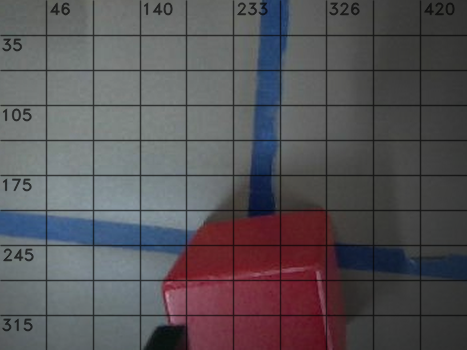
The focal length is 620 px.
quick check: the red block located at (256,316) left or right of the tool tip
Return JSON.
{"result": "left"}
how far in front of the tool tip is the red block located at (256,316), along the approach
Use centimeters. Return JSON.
{"result_cm": 2.4}
